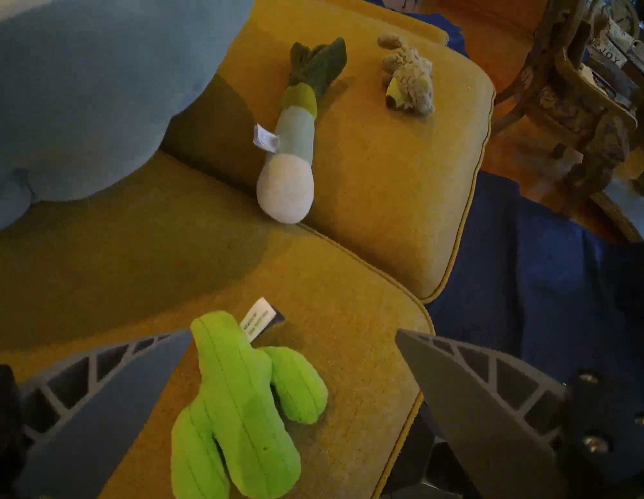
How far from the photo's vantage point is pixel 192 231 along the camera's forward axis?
0.818 feet

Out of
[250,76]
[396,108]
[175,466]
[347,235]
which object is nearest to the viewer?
[175,466]

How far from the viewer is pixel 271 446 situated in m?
0.15

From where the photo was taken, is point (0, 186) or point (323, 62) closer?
point (0, 186)

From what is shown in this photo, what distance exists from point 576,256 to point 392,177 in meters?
1.48

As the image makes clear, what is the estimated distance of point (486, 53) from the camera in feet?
8.08

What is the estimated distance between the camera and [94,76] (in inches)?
4.84

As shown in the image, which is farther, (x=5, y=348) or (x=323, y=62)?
(x=323, y=62)

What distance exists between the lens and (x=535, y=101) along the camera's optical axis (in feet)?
3.91

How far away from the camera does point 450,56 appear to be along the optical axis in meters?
0.56

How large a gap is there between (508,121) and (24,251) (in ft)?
5.49

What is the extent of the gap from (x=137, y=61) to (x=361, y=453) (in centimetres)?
27.2

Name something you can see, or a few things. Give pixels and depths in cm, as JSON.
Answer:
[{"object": "lime-green cactus", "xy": [238, 420], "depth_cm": 15.1}]

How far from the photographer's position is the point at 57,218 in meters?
0.22

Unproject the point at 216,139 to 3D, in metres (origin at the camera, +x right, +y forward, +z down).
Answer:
(-0.115, 0.335, -0.123)

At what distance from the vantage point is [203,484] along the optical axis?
5.55 inches

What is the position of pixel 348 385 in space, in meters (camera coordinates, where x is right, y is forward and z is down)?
(0.020, 0.217, 0.096)

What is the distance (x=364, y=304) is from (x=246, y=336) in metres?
0.11
